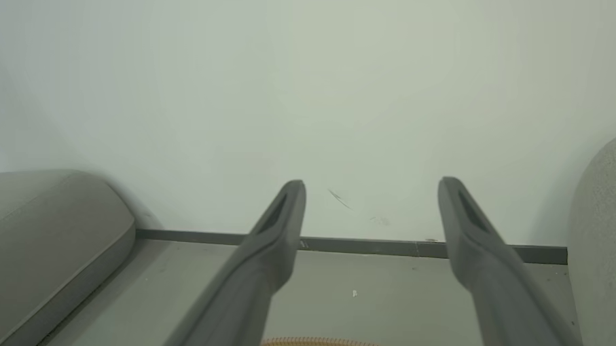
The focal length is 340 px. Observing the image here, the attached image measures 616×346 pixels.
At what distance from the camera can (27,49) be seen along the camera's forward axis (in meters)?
0.845

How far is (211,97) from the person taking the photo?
69.5 cm

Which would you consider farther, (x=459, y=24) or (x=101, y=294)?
(x=101, y=294)

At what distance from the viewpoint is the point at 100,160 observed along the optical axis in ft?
3.280

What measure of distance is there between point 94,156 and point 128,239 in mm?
263

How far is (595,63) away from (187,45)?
0.639 m

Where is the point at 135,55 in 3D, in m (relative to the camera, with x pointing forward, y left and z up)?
(0.714, 0.339, 0.234)

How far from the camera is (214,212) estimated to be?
94.0 cm

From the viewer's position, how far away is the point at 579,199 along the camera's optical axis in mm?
383

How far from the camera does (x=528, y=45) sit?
38.9cm

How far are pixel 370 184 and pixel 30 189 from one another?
0.867 metres

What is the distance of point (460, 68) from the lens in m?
0.444

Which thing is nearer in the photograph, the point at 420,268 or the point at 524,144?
the point at 524,144

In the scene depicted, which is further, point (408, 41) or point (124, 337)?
point (124, 337)

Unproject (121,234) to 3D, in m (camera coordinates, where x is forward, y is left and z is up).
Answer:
(1.044, 0.535, -0.179)

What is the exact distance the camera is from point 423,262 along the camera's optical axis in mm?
694

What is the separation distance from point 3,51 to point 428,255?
3.700 ft
